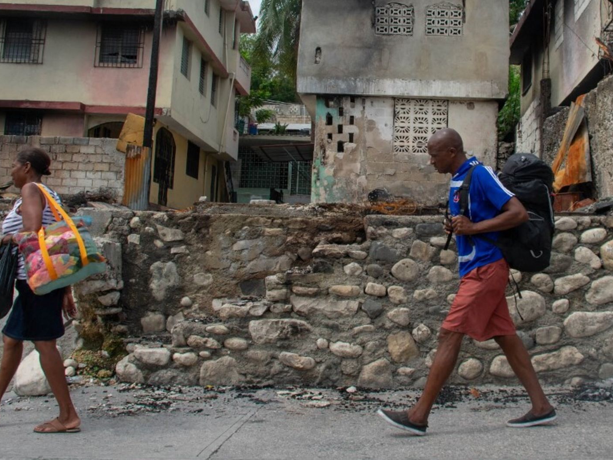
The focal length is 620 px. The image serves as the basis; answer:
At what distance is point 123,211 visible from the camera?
485cm

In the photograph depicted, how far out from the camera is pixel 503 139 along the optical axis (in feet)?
60.4

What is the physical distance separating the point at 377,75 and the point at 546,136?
313 centimetres

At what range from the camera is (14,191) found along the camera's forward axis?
13.5 metres

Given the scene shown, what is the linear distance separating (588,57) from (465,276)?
882 centimetres

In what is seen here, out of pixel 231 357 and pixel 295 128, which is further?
pixel 295 128

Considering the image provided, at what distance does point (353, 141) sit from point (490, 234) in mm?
8063

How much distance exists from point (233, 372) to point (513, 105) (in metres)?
16.9

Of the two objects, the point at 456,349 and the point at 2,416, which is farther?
the point at 2,416

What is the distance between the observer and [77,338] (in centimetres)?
461

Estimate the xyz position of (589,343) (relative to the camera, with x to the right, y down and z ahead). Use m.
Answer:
(1.86, 0.74, 4.04)

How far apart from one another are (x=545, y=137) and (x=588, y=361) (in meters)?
7.58

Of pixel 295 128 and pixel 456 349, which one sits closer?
pixel 456 349

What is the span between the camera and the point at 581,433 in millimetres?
3133

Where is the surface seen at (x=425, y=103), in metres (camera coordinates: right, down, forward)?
(2.15, -2.28, 11.13)

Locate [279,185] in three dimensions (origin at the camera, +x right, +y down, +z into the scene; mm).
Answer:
(-1114, -1825, 25592)

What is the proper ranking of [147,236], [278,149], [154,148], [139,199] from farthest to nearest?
[278,149]
[154,148]
[139,199]
[147,236]

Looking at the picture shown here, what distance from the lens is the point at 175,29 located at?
54.6 ft

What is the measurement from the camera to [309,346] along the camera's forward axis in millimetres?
4156

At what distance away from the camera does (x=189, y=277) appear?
4.83 meters

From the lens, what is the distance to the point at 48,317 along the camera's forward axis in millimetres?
3436

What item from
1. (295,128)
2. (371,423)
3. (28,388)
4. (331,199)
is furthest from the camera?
(295,128)

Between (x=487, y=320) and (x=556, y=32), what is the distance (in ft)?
37.3
